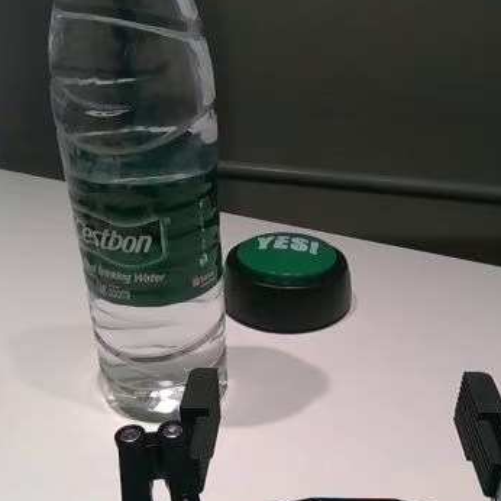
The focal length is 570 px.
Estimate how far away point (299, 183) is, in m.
0.763
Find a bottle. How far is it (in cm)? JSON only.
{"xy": [132, 78], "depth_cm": 19.8}
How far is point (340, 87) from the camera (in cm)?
88.4
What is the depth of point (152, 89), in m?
0.202
